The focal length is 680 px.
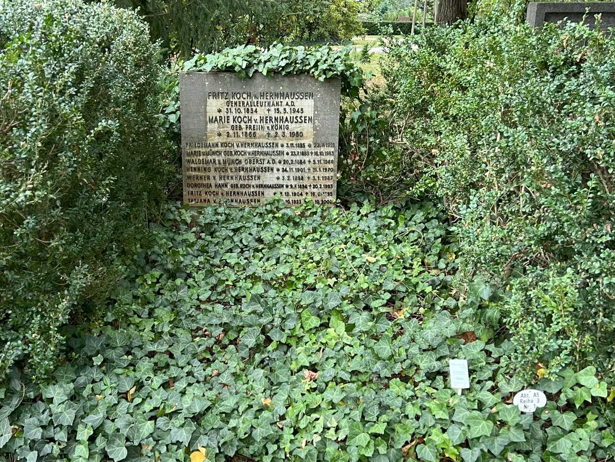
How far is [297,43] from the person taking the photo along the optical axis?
958cm

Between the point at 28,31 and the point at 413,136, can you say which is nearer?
the point at 28,31

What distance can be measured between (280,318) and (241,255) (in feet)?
3.27

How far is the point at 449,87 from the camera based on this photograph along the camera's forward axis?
5383mm

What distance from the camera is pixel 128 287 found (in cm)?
428

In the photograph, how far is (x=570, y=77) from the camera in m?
4.13

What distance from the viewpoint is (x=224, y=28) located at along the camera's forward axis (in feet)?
31.3

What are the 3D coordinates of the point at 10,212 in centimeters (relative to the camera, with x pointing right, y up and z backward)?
(-141, 9, -314)

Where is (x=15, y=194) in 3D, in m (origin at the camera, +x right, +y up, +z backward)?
(-1.31, 0.16, -2.98)

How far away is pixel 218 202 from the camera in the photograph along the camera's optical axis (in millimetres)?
5897

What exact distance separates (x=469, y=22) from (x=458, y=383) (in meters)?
5.18

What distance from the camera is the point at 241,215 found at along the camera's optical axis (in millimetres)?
5547

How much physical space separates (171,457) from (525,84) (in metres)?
2.63

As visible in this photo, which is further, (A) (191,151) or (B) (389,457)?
(A) (191,151)

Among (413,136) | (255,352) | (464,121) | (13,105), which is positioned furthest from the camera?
(413,136)

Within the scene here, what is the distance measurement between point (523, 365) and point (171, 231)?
2.95 metres

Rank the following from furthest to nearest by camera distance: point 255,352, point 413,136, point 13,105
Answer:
point 413,136, point 255,352, point 13,105

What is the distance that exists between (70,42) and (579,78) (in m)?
2.73

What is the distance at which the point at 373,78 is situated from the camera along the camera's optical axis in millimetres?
6774

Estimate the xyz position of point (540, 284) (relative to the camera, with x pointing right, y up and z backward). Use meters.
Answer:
(1.09, -0.25, -3.27)

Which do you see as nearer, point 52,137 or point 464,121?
point 52,137

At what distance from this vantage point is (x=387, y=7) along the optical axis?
36269 mm

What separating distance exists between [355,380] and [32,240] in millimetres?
1763
